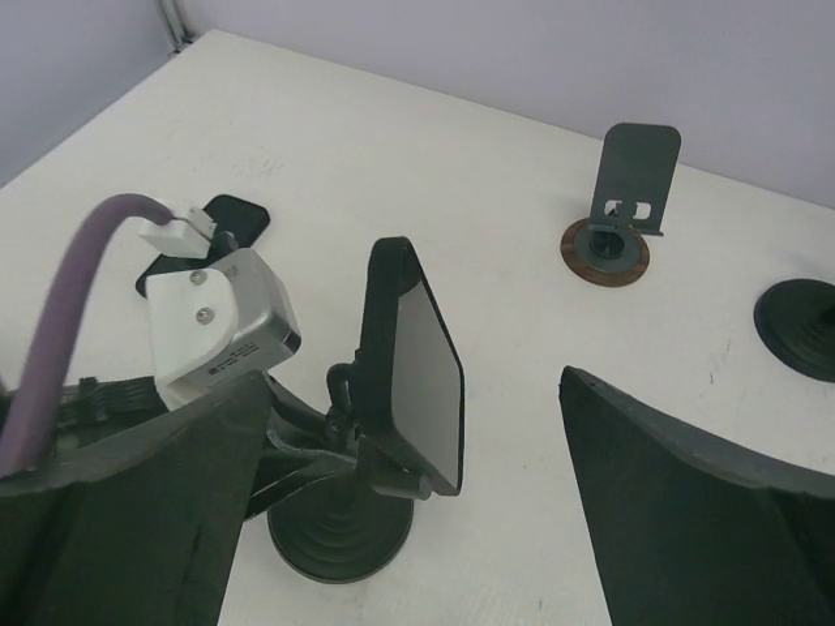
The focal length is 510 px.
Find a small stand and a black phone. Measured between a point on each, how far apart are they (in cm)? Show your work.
Small stand: at (604, 248), depth ≈ 53.7 cm
Black phone: at (239, 218), depth ≈ 56.4 cm
Offset across the image ≈ 39.8 cm
Depth offset = 56.4 − 53.7 = 2.7 cm
Total distance = √(offset across the image² + depth offset²) = √(39.8² + 2.7²) = 39.9 cm
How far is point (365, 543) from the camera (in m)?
0.381
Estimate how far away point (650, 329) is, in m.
0.496
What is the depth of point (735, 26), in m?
0.501
